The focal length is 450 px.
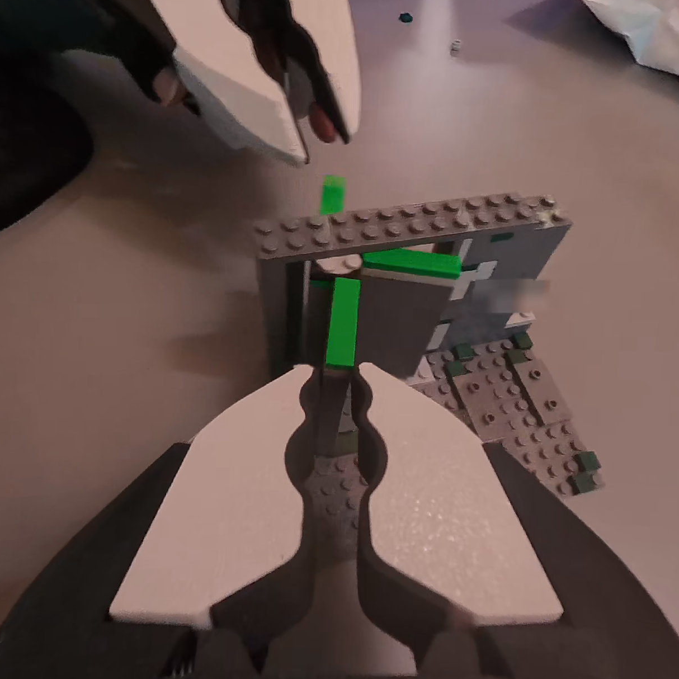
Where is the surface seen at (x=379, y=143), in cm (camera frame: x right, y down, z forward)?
(2.6, -12.4, 31.6)

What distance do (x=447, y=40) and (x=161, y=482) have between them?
17.27 inches

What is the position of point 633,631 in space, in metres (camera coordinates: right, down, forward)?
(0.040, 0.040, 0.057)

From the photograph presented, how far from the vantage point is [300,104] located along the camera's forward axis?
23.0cm

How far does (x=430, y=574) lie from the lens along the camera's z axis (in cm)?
6.4

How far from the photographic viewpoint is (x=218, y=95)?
17.5 cm

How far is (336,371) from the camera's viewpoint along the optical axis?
0.421ft

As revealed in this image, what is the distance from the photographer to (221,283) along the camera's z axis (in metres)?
0.234

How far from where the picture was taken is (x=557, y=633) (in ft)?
0.185

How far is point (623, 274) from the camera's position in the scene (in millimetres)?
269

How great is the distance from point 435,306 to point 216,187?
0.173 metres

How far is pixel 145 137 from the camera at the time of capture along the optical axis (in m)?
0.294

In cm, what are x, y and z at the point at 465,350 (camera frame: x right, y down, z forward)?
(5.8, 0.7, 20.9)

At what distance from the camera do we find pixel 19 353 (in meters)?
0.199
